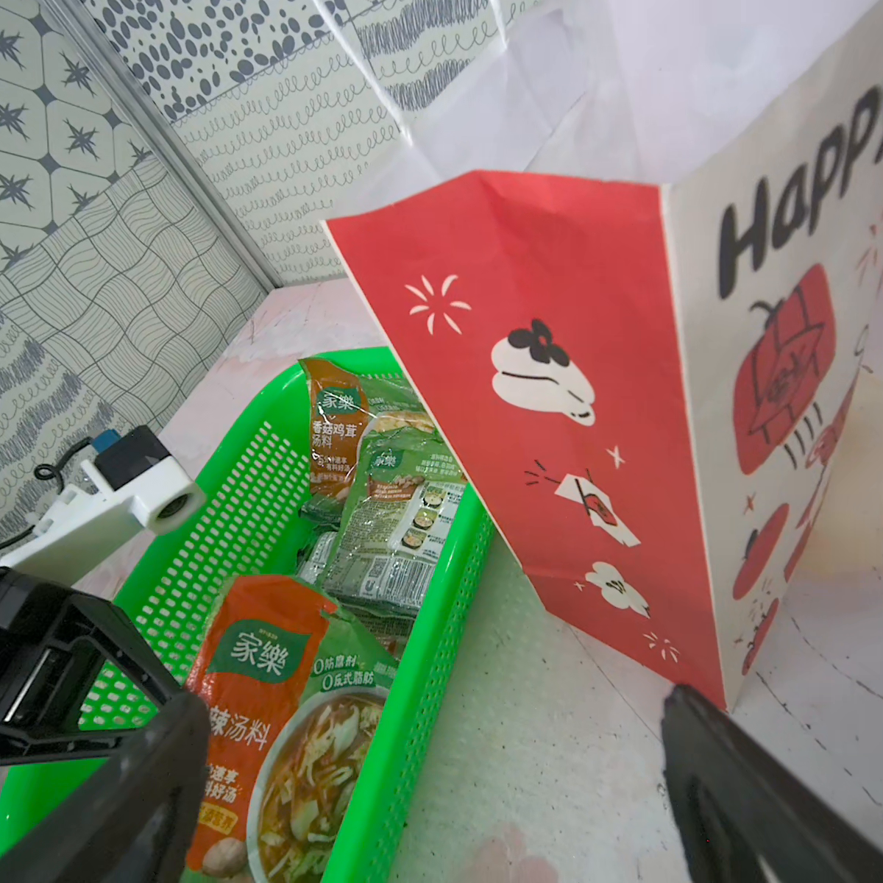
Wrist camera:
### How far in front of the tool tip does the packet at (295, 672) sit along the approach axis, ignoring sideways offset, in millimetres? No need to be exact. Leave out the unit.
101

### How far in front of the tool tip does the green basket at (246, 535) sit along the approach axis, ignoring sideways offset, in millimetres? No need to be exact. Leave out the unit.
285

### Which way should I jog the tool to line it up with the green basket at (246, 535), left or right?
left

### Which direction, left or right, aligns the end effector with the packet at (295, 672)?
left

